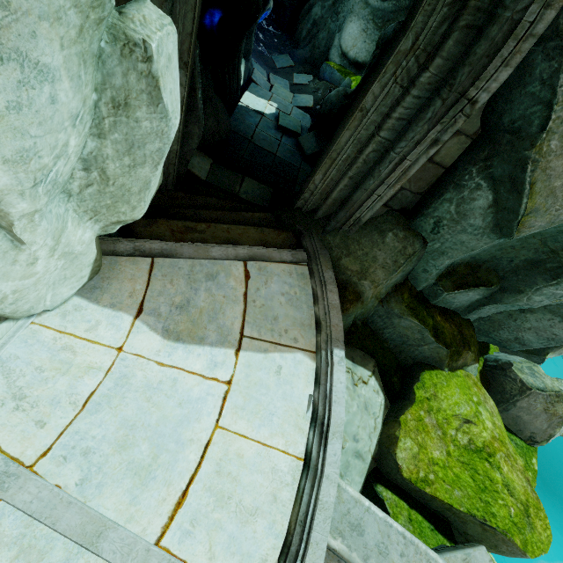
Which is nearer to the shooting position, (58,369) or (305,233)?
(58,369)

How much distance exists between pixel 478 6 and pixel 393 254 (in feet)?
10.3

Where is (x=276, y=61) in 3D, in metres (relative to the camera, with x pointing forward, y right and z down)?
(11.59, -0.20, -9.08)

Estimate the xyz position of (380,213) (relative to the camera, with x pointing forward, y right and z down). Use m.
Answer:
(4.97, 1.75, -1.20)

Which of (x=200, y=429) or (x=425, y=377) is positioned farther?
(x=425, y=377)

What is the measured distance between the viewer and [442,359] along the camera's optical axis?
5.64 m

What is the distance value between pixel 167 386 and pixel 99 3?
11.3 ft

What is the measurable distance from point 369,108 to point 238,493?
5.28 metres

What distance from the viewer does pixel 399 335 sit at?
5.84 m

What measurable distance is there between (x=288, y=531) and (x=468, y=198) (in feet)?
15.9

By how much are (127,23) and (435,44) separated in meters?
3.40

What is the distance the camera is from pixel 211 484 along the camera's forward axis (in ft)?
10.5

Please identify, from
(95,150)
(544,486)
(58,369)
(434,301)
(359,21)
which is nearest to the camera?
(95,150)

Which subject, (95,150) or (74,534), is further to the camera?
(74,534)

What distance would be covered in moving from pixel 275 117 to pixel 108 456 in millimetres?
9692

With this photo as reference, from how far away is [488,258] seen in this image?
5258mm

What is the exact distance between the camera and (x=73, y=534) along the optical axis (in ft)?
8.46

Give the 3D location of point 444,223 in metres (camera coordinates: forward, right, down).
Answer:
(4.38, 2.54, -0.90)

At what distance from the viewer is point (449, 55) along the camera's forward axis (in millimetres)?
3232

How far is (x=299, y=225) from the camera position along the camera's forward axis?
5.73m

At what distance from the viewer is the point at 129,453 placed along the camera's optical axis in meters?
3.04

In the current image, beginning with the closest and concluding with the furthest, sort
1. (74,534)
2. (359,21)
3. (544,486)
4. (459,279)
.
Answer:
(74,534) < (459,279) < (359,21) < (544,486)

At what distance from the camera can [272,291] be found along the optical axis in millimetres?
4770
